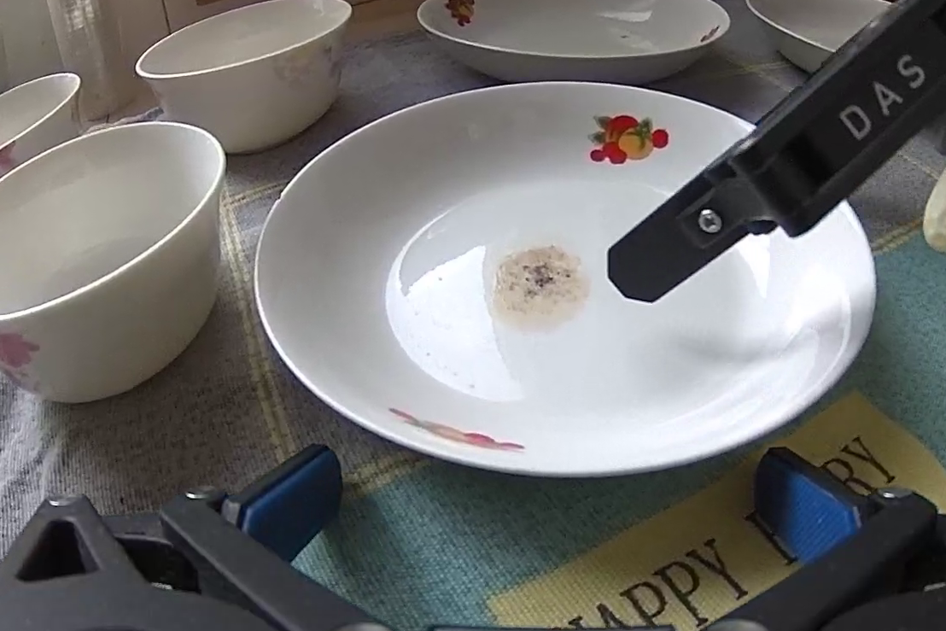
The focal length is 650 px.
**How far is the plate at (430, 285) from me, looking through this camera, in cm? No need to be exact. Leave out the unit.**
20

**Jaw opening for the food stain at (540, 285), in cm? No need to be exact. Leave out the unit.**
3

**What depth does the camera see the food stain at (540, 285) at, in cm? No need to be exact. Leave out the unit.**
21

